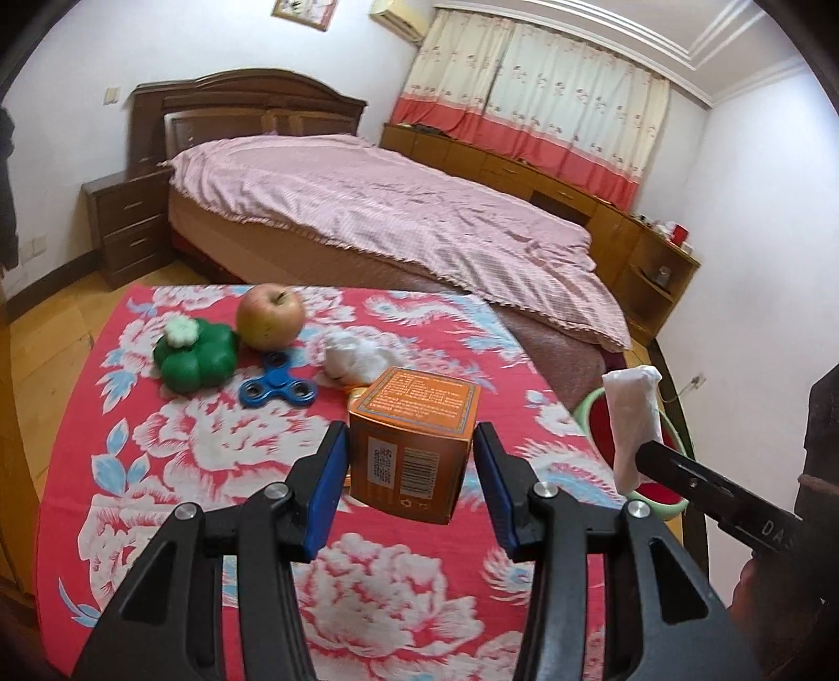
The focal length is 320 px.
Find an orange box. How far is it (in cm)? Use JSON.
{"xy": [412, 424], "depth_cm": 10.6}
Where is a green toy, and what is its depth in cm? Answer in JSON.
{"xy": [193, 353], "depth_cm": 24.8}
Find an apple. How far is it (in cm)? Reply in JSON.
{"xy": [269, 313], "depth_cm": 27.7}
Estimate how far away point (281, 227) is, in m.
0.88
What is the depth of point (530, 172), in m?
2.54
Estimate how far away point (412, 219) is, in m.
0.93
